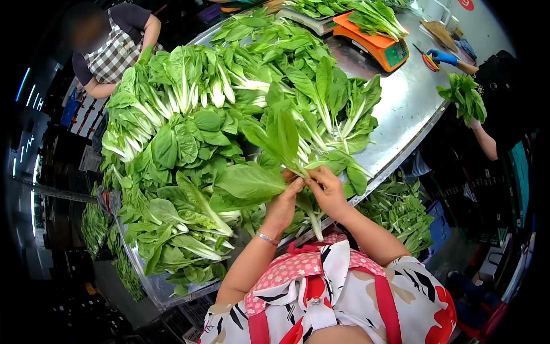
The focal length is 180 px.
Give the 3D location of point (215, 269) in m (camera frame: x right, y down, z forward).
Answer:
(-0.182, 0.292, 0.457)

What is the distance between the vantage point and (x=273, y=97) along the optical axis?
42.1 cm

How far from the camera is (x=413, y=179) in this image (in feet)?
3.661

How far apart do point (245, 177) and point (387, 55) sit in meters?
0.647

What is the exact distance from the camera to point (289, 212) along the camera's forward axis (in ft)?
1.182

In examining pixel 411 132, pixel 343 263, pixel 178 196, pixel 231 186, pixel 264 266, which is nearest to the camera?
pixel 343 263

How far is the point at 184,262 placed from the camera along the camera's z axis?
0.369 meters

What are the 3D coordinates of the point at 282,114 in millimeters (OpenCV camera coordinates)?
(12, -91, 260)

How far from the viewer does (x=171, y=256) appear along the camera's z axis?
1.184ft

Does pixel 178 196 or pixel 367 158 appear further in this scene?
pixel 367 158

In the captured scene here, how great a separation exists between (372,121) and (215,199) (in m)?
0.461

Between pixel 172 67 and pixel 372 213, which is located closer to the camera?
pixel 172 67

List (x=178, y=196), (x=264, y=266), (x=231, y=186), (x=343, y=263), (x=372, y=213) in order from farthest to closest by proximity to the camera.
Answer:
(x=372, y=213)
(x=178, y=196)
(x=264, y=266)
(x=231, y=186)
(x=343, y=263)

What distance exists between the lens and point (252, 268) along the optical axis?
12.54 inches

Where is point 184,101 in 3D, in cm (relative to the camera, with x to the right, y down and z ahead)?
(-22.2, -17.6, 36.3)

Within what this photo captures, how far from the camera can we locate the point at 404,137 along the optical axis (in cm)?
44.1

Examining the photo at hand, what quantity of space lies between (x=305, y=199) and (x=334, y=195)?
11.0 centimetres

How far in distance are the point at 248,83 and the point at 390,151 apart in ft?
1.500

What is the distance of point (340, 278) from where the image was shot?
0.196 metres

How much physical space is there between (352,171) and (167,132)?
486 mm

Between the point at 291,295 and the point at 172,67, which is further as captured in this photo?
the point at 172,67

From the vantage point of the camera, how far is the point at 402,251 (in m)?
0.281

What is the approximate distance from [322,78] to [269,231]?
16.46 inches
